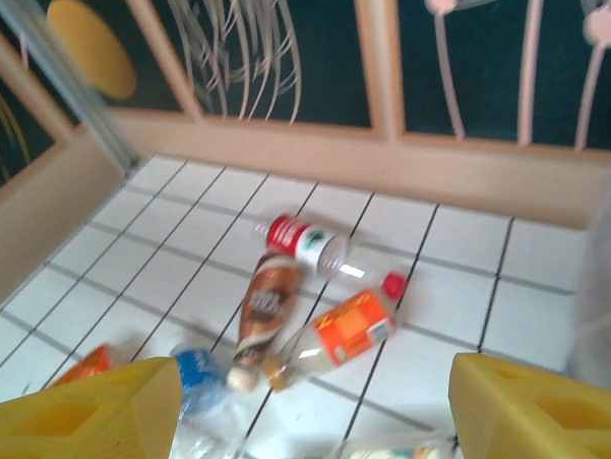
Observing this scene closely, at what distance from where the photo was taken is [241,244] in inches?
24.54

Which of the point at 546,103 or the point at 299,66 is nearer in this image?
the point at 546,103

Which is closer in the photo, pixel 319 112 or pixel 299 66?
pixel 299 66

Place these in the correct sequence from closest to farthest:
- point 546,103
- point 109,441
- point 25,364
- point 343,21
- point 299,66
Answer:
1. point 109,441
2. point 546,103
3. point 343,21
4. point 299,66
5. point 25,364

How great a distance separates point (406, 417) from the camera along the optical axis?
1.344 feet

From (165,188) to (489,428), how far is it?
76.4 cm

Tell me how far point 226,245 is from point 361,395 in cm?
31.1

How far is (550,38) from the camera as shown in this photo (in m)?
0.375

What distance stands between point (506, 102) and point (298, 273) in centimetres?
31.3

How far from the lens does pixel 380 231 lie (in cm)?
57.7

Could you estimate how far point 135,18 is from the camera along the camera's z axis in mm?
588

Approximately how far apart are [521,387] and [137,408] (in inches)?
2.73

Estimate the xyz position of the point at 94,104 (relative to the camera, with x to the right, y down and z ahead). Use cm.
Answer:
(-41.9, -24.8, 78.9)

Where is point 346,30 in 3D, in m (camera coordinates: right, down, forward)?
(0.047, -0.229, 0.458)

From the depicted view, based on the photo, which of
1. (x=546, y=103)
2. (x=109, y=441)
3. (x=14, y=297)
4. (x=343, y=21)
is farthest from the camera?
(x=14, y=297)

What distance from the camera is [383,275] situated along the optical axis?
50.8 cm

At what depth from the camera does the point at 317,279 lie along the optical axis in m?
0.546

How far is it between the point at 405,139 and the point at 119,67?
1.668ft

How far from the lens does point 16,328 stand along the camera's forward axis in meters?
0.618

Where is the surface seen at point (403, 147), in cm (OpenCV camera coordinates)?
(13.3, -11.2, 54.6)

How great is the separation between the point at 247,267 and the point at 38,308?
35.2cm

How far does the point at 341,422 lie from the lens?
42.1 cm
